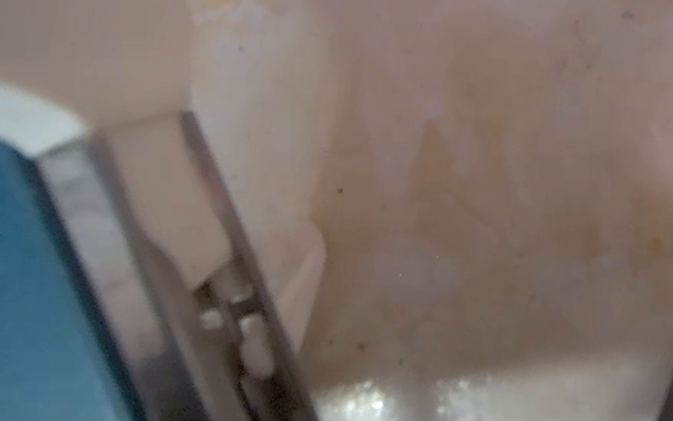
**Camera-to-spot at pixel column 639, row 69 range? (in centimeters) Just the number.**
7.8

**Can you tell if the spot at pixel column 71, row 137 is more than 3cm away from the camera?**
Yes.

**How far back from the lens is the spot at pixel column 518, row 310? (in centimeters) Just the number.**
9.6

